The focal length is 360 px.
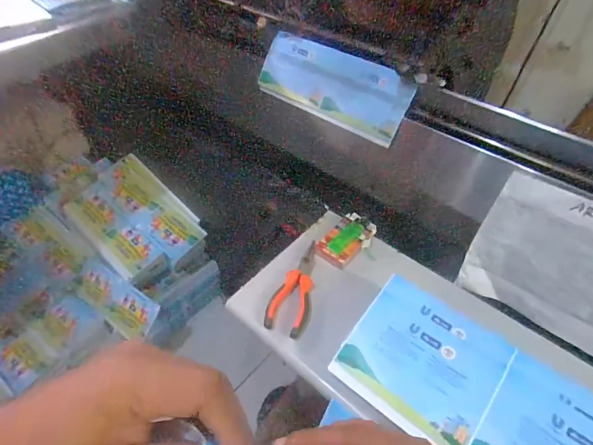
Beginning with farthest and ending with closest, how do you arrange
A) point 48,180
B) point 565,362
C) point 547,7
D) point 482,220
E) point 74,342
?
point 48,180 > point 74,342 > point 547,7 > point 482,220 > point 565,362

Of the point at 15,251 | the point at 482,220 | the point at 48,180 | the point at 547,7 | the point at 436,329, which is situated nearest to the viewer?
the point at 436,329

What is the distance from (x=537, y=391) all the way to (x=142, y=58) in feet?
3.658

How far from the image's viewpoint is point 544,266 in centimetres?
54.6

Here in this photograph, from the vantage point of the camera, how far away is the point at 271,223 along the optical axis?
3.245 ft

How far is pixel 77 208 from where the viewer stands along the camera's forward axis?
1017 mm

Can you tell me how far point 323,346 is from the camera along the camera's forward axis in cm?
47.8

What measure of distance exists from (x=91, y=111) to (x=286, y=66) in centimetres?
76.2

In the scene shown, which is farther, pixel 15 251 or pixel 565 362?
pixel 15 251

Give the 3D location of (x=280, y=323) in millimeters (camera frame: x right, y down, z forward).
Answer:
(-21, 135, 486)

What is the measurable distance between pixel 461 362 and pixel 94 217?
96.6 centimetres

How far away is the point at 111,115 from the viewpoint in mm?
1115

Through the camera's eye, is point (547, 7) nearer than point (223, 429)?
No

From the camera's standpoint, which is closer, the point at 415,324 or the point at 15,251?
the point at 415,324

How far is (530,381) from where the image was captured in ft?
1.234

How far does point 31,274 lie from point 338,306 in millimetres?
1020

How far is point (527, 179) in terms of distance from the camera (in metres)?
0.512

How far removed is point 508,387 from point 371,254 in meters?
0.251

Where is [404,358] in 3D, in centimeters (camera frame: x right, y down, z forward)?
(12.1, 15.2, 40.8)

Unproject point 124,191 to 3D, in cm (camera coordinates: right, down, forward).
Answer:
(-48.9, -8.9, 103.5)

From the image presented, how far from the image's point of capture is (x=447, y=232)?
0.622m

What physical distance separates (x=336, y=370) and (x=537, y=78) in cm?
93.1

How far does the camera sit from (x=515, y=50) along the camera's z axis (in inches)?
35.43
